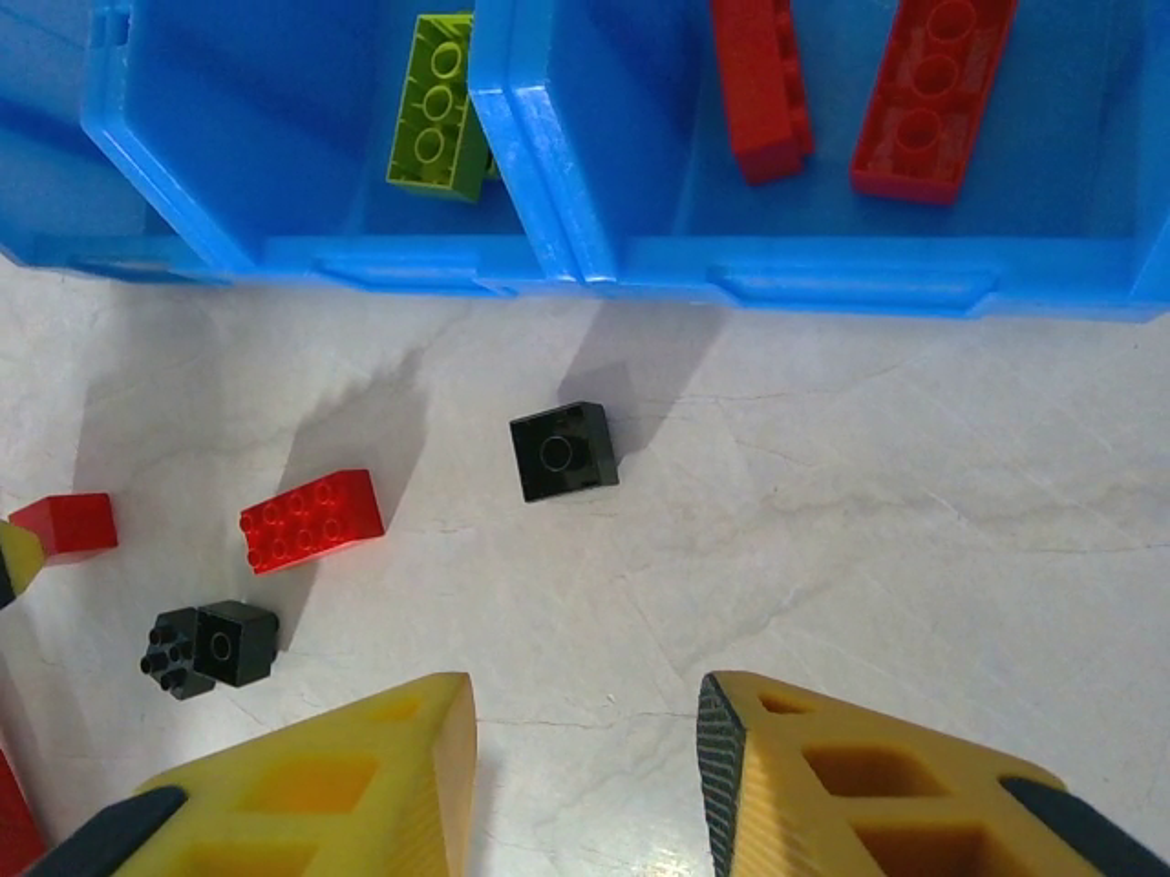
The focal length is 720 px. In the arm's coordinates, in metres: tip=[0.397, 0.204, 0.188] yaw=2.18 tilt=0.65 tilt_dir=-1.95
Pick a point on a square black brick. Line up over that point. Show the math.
Square black brick: pixel (562, 446)
Spot straight below the gripper: (776, 571)
Gap right in the image ≈ -0.072 m
Gap up in the image ≈ 0.045 m
Image right, in the arm's axes = (cos(yaw), sin(yaw)) = (cos(2.18), sin(2.18)) = (-0.572, 0.820)
Image up, in the arm's axes = (-sin(yaw), cos(yaw)) = (-0.820, -0.572)
Move = gap right * image right + gap up * image up = -0.072 * (-0.572, 0.820) + 0.045 * (-0.820, -0.572) = (0.004, -0.085) m
Goal = tip + move = (0.397, 0.204) + (0.004, -0.085) = (0.401, 0.119) m
Distance to move = sqrt(0.004^2 + (-0.085)^2) = 0.085 m
Lined up before moving (within 0.02 m)? 0.085 >= 0.02, so no
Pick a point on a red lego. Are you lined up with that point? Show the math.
Red lego: pixel (944, 50)
Spot straight below the gripper: (776, 571)
Gap right in the image ≈ 0.058 m
Gap up in the image ≈ 0.158 m
Image right, in the arm's axes = (cos(yaw), sin(yaw)) = (cos(2.18), sin(2.18)) = (-0.572, 0.820)
Image up, in the arm's axes = (-sin(yaw), cos(yaw)) = (-0.820, -0.572)
Move = gap right * image right + gap up * image up = 0.058 * (-0.572, 0.820) + 0.158 * (-0.820, -0.572) = (-0.163, -0.043) m
Goal = tip + move = (0.397, 0.204) + (-0.163, -0.043) = (0.234, 0.161) m
Distance to move = sqrt((-0.163)^2 + (-0.043)^2) = 0.169 m
Lined up (within 0.02 m)? 0.169 >= 0.02, so no
